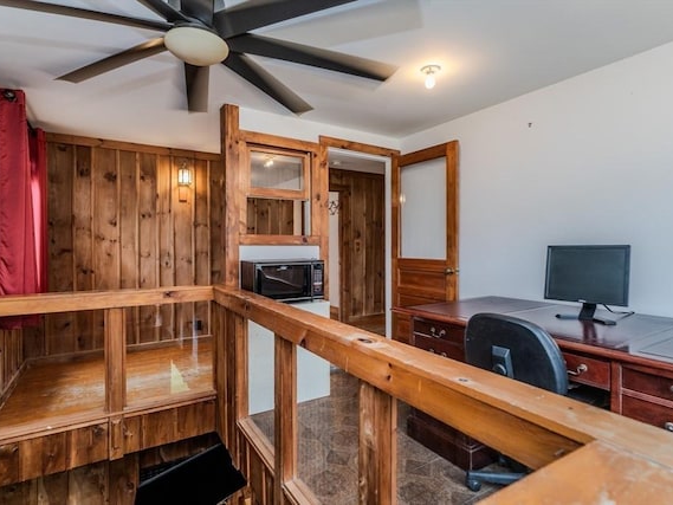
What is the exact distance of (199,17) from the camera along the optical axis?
1.54m

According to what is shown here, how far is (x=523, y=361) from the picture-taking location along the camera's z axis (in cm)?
163

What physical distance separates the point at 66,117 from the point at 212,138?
50.1 inches

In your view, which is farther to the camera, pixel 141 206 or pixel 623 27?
pixel 141 206

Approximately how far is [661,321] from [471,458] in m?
1.28

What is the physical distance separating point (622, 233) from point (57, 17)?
3.35 metres

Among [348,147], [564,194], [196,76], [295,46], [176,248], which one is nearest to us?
[295,46]

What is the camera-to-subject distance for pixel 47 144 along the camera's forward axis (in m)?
3.62

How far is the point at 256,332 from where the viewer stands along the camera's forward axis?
285cm

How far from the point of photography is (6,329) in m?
2.53

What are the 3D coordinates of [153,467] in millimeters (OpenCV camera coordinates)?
(-1535, 1798, 3063)

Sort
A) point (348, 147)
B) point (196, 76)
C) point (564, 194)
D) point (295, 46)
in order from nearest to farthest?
point (295, 46)
point (196, 76)
point (564, 194)
point (348, 147)

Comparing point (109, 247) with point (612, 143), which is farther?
point (109, 247)

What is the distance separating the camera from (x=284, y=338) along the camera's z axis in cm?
139

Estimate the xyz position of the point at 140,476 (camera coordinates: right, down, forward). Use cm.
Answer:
(-161, 183, 300)

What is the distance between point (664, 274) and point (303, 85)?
2.53 meters

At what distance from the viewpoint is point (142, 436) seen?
8.00ft

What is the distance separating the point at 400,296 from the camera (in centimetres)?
383

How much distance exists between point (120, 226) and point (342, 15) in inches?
130

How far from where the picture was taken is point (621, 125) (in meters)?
2.32

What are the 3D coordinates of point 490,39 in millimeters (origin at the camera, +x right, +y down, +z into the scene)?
(849, -1178, 2065)

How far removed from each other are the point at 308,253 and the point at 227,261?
721 mm
